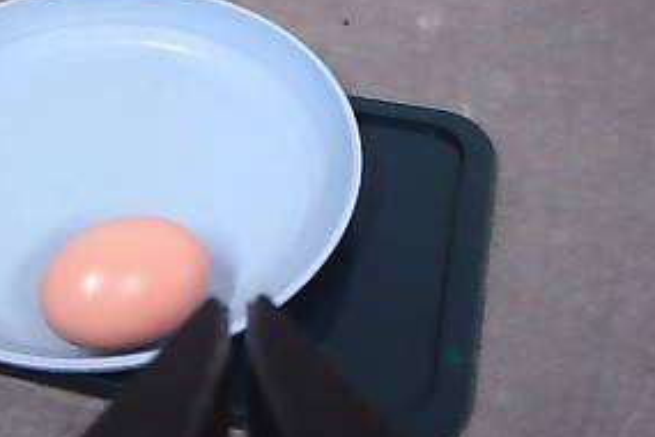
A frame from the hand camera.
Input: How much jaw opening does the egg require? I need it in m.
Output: approximately 0.055 meters
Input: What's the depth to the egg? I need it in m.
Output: approximately 0.341 meters
